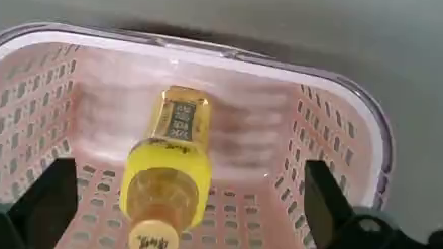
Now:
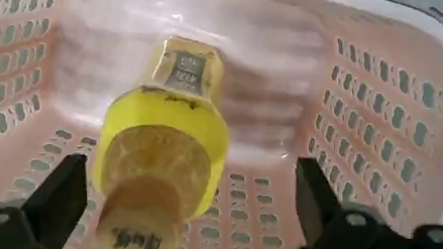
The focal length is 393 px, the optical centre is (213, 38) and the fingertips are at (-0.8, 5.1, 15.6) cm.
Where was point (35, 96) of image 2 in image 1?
[65, 141]
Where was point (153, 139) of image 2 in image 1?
[159, 177]
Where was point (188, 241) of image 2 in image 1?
[190, 246]
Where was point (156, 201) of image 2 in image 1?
[163, 218]
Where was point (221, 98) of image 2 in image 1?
[210, 133]
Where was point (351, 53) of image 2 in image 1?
[309, 93]
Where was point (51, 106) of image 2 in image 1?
[77, 147]
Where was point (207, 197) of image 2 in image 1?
[198, 214]
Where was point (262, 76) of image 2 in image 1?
[244, 110]
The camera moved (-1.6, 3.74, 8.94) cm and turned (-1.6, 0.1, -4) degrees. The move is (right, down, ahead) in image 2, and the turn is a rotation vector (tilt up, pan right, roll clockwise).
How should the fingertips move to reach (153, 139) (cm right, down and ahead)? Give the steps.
In image 1: (159, 177)
Lens distortion: small
Corrected for the turn = (159, 177) rotated by (1.6, -0.1, 4) degrees = (150, 161)
Parallax in y = 161 - 139 = 22 px
Pixels from centre = 161 - 38 = 123 px
Depth = (focal length * move down - pixels from centre * move ahead) / parallax = (393 * 3.74 - 123 * 8.94) / 22 = (1469.82 - 1099.62) / 22 = 370.2 / 22 = 16.8 cm
Right of the camera = (x - centre x) * depth / focal length = (153 - 213) * 16.8 / 393 = -2.6 cm
Down from the camera = (y - centre y) * depth / focal length = (139 - 38) * 16.8 / 393 = 4.3 cm
Offset = (right, down, depth) - fingertips = (-2.6, 4.3, 16.8) - (-0.8, 5.1, 15.6) = (-1.8, -0.8, 1.2) cm
Is that point where the fingertips would close? maybe
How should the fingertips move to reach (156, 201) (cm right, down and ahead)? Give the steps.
In image 1: (163, 218)
Lens distortion: small
Corrected for the turn = (163, 218) rotated by (1.6, -0.1, 4) degrees = (151, 201)
Parallax in x = 151 - 156 = -5 px, too small to triangulate
Estimated depth ≈ 13.6 cm
Right of the camera = (x - centre x) * depth / focal length = (156 - 213) * 13.6 / 393 = -2.0 cm
Down from the camera = (y - centre y) * depth / focal length = (201 - 38) * 13.6 / 393 = 5.6 cm
Offset = (right, down, depth) - fingertips = (-2.0, 5.6, 13.6) - (-0.8, 5.1, 15.6) = (-1.2, 0.5, -2.0) cm
Is that point where the fingertips would close? yes
